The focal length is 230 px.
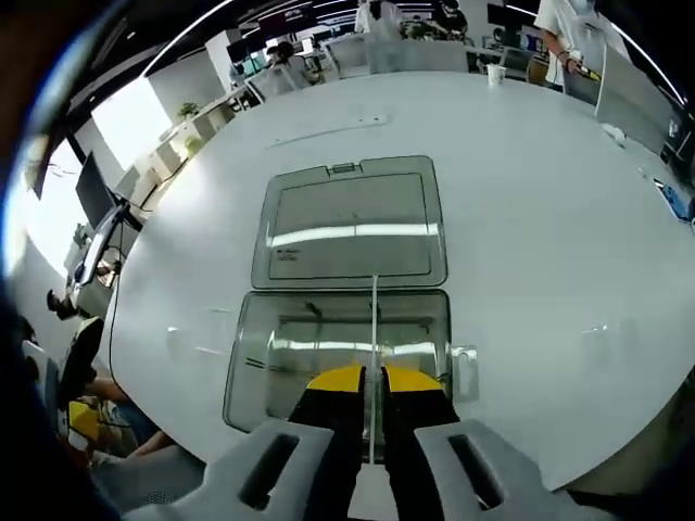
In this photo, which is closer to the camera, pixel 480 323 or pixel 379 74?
pixel 480 323

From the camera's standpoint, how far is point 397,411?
67 mm

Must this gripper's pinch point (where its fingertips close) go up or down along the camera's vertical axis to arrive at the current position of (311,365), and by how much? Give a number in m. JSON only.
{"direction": "down", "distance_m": 0.031}

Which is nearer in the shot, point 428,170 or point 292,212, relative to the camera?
point 428,170

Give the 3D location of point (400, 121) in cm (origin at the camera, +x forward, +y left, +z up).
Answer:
(39.6, -7.2, 29.4)

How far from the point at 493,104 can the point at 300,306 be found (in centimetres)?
63.9

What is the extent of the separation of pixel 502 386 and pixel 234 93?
4.36 meters

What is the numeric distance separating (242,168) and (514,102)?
0.74 meters

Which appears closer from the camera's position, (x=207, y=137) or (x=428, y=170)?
(x=428, y=170)

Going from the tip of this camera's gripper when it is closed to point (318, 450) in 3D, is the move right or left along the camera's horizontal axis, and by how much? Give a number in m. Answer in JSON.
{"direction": "left", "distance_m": 0.024}

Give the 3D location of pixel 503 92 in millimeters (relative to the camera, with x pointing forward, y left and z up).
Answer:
(479, -450, 561)

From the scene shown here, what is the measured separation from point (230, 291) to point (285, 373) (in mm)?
129

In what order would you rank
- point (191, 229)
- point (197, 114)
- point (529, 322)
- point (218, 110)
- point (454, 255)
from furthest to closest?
point (218, 110) > point (197, 114) > point (191, 229) > point (454, 255) > point (529, 322)

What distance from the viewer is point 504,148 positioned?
299 mm

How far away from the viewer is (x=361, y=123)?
0.42 metres

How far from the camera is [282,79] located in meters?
1.32

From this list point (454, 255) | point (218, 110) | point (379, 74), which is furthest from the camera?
point (218, 110)

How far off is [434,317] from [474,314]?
0.117 ft

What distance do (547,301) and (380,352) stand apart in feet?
0.55

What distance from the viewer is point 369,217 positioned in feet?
0.62

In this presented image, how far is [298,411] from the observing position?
0.06 meters

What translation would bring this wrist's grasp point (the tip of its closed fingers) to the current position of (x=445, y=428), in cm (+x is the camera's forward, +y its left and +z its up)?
(-7.2, -1.4, 0.3)

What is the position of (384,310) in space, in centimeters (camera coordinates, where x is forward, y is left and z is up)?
(18.2, -1.6, -3.7)

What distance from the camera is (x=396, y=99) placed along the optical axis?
48.2 centimetres

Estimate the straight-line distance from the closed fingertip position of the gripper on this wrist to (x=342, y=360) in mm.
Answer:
65

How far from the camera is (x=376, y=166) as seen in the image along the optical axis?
19.5 centimetres

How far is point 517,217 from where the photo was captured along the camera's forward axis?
0.22 m
